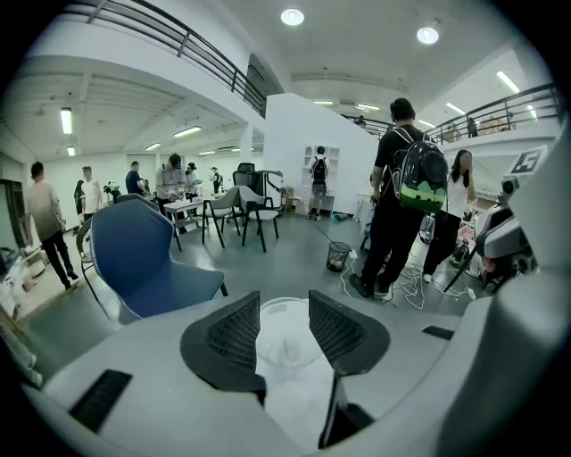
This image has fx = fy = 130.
Query: At which pixel can you see the waste bin, and how far away, in metres?
Result: 337,255, 1.51 metres
